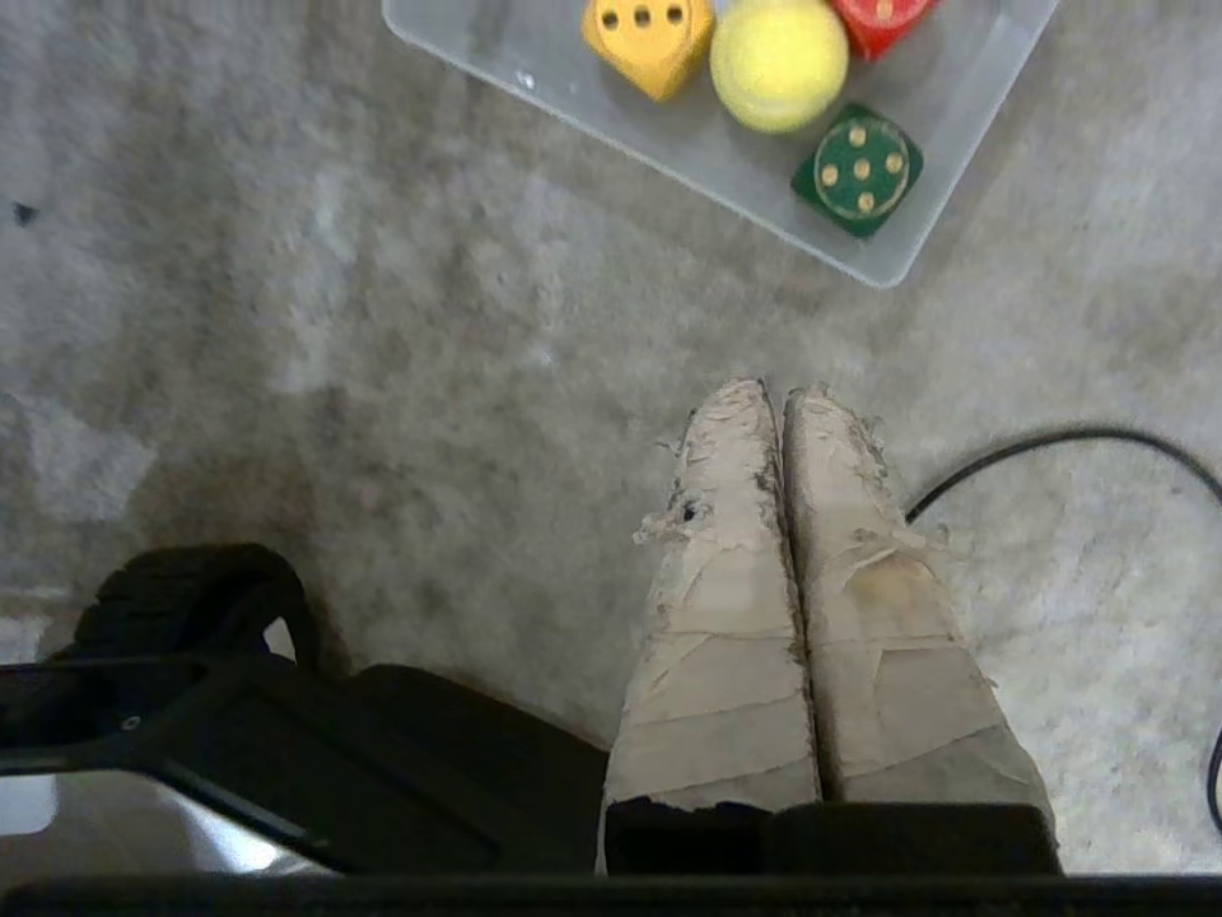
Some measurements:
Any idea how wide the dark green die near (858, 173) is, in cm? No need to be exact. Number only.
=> 5
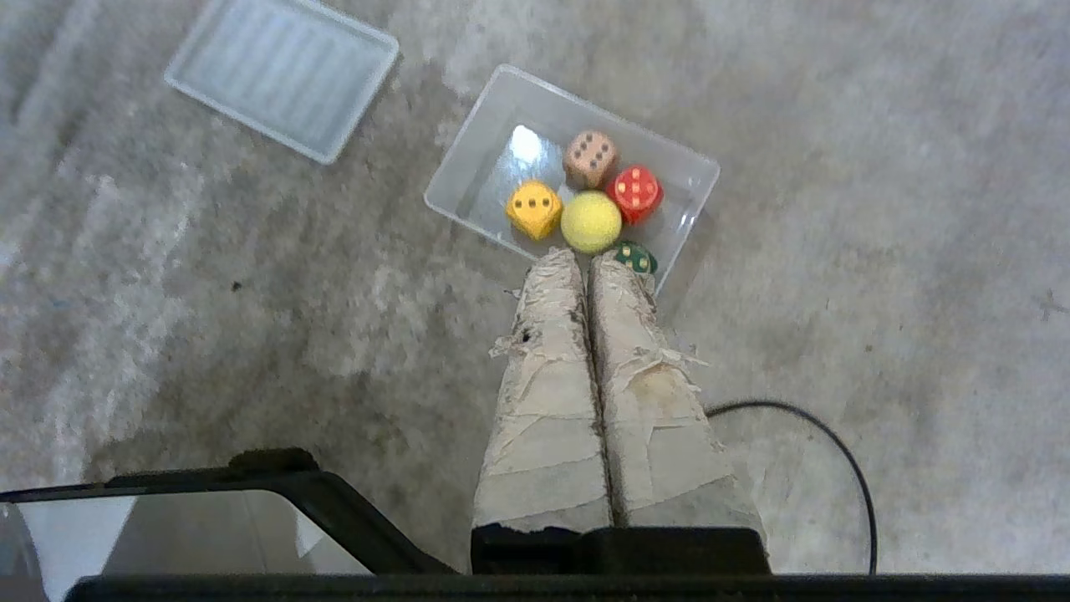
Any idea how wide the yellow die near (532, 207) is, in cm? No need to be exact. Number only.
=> 6
